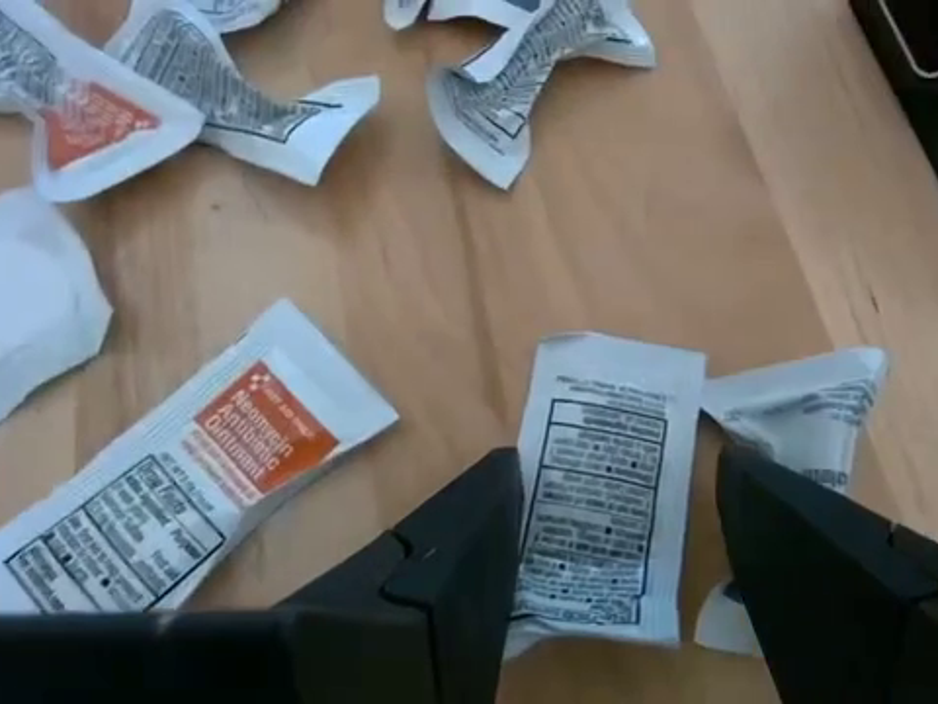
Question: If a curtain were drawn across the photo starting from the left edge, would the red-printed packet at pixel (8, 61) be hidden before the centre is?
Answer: yes

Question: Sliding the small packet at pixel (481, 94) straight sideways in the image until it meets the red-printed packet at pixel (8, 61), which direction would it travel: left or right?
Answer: left

